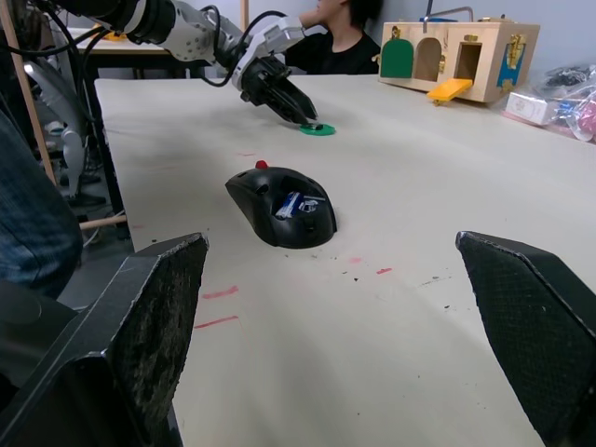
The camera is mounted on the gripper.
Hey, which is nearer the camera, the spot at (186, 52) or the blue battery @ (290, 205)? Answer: It's the blue battery @ (290, 205).
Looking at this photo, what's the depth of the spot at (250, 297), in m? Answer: Maybe 0.197 m.
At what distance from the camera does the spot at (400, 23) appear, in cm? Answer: It's 77.8 cm away.
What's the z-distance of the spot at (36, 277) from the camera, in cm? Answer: The depth is 64.1 cm.
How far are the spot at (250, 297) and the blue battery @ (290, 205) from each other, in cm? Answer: They're about 8.5 cm apart.
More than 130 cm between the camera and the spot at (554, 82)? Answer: nope
